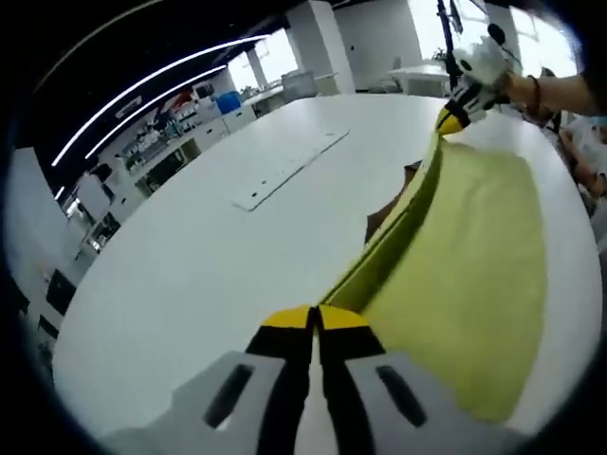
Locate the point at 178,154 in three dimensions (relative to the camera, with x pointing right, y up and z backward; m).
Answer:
(-2.002, 1.018, -2.399)

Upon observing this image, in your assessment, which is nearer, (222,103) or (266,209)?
(266,209)

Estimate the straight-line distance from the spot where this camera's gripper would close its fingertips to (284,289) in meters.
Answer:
0.070

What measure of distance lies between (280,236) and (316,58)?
15.101 ft

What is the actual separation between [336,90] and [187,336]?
166.84 inches

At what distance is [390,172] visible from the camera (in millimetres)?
274

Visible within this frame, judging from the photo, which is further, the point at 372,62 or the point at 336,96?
the point at 372,62

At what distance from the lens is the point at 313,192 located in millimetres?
288

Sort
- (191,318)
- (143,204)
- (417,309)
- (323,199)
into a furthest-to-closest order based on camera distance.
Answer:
1. (143,204)
2. (323,199)
3. (191,318)
4. (417,309)

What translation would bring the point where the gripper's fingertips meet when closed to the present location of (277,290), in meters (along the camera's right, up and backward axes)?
(-0.032, -0.017, -0.064)

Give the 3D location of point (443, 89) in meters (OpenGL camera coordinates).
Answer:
(1.447, 1.469, -1.482)

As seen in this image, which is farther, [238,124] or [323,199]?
[238,124]

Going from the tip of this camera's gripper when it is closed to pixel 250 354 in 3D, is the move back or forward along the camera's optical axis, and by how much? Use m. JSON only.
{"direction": "back", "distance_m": 0.060}

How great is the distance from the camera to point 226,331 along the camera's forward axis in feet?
0.546

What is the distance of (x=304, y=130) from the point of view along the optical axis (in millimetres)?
511

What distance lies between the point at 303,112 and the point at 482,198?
70.4cm

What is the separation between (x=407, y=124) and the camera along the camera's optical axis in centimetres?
39.2

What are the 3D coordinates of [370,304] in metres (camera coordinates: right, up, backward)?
(0.045, -0.064, -0.142)

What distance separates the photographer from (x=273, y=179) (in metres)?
0.351

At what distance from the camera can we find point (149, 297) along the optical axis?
0.225 m

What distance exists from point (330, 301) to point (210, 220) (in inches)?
10.86

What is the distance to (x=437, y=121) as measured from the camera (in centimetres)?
26.5

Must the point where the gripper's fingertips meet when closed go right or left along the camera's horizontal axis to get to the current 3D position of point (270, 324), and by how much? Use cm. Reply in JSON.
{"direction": "left", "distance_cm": 1.8}

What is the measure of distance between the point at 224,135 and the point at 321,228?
2211mm

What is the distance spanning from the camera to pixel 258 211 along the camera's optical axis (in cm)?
29.4

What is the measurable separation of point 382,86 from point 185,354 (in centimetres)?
340.3

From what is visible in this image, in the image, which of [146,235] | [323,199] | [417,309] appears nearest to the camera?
[417,309]
